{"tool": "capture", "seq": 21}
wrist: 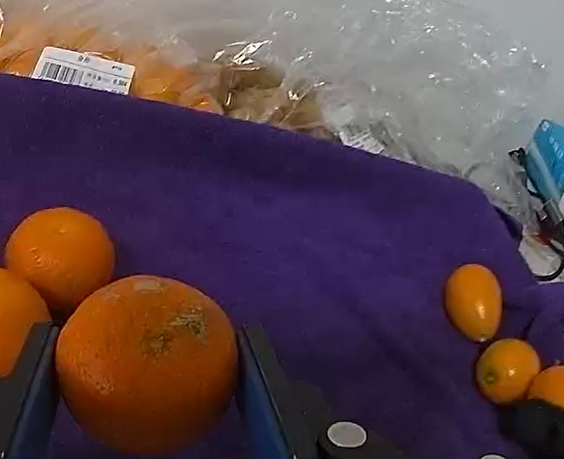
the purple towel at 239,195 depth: 274 mm
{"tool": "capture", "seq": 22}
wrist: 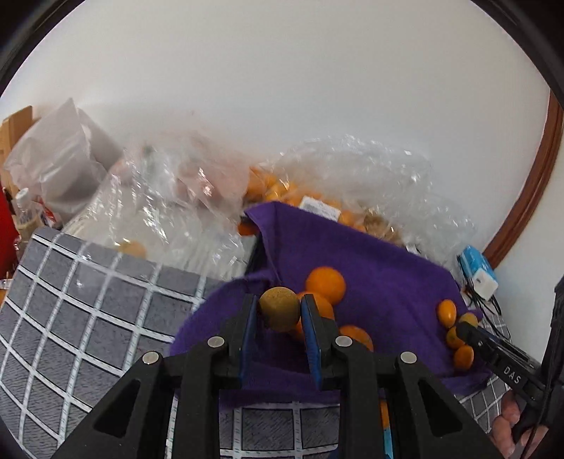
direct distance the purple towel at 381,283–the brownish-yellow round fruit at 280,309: 206 mm
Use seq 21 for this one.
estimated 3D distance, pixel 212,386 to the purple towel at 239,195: 182 mm
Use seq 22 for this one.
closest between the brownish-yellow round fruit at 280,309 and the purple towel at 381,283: The brownish-yellow round fruit
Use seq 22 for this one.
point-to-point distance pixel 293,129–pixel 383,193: 192 mm
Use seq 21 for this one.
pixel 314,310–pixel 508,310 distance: 121 mm
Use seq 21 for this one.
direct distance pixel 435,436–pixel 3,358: 175 mm
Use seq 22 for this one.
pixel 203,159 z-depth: 241 mm
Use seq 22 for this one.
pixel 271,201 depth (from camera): 266 mm
